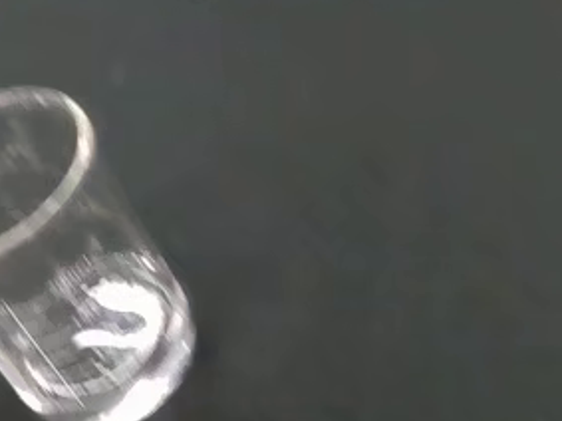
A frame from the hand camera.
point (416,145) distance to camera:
44.8 cm
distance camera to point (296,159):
46.2 cm
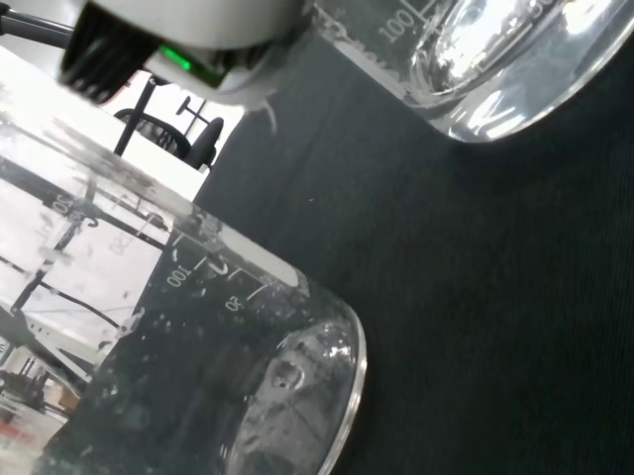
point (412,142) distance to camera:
18.3 cm
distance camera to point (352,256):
17.4 cm
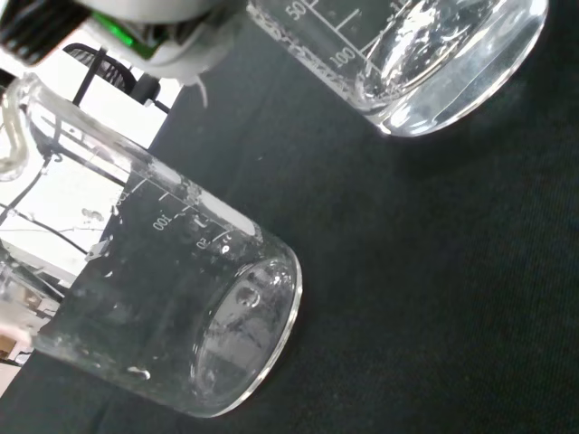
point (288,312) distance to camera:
16.5 cm
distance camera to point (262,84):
33.8 cm
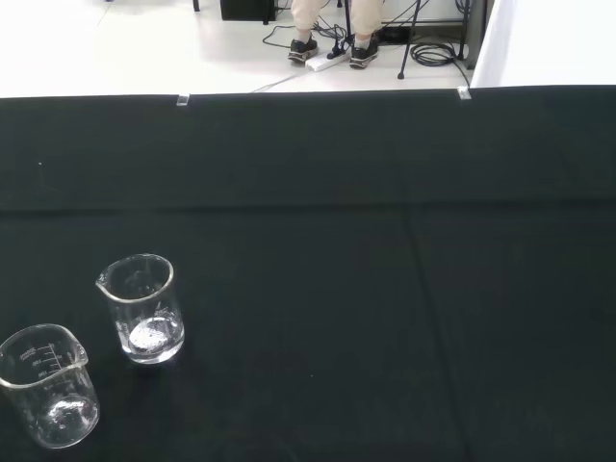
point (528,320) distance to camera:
65.3 cm
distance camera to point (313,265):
71.9 cm
